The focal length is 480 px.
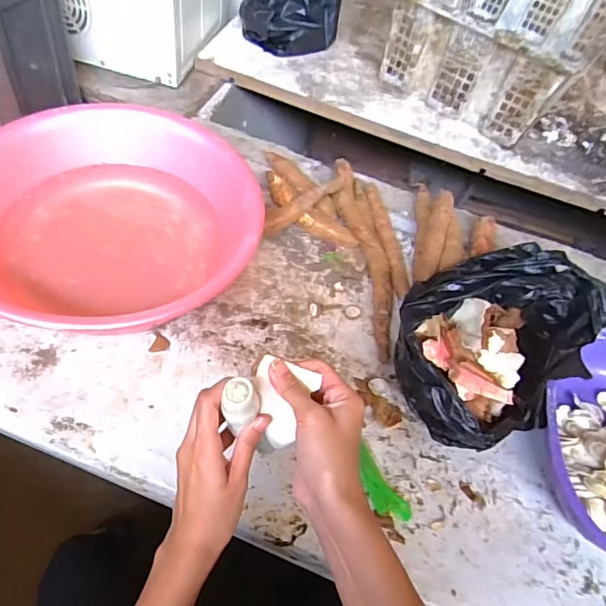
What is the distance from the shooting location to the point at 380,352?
0.68 metres

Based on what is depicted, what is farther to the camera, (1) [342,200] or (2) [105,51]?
(2) [105,51]

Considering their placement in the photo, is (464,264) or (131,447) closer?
(131,447)

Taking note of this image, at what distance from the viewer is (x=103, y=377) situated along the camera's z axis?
1.889 feet

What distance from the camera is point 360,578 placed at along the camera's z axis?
0.30 metres

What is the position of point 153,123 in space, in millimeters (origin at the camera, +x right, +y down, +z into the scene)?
(-233, -270, 733)

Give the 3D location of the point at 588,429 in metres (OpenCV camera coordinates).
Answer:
(0.352, 0.163, 0.643)

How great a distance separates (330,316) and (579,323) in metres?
0.31

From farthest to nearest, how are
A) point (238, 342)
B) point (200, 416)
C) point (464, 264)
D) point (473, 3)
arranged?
point (473, 3) > point (464, 264) > point (238, 342) > point (200, 416)

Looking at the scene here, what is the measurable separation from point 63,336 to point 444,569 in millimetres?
541

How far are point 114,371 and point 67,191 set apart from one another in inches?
12.58

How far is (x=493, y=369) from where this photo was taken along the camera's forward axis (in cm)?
62.2

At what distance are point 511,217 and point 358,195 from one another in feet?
3.55

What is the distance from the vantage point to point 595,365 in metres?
0.71

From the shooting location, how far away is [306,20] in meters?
0.99

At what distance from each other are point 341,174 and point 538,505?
1.830ft

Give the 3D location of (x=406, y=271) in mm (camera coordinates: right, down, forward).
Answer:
(157, -44, 795)

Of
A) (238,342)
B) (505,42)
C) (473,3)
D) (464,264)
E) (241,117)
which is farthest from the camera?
(473,3)

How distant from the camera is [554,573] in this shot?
54.3 centimetres

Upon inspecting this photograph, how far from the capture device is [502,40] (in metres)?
0.87

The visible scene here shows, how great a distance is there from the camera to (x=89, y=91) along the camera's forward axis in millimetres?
908

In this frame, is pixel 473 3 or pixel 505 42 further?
pixel 473 3

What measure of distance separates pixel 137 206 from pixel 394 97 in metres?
0.55
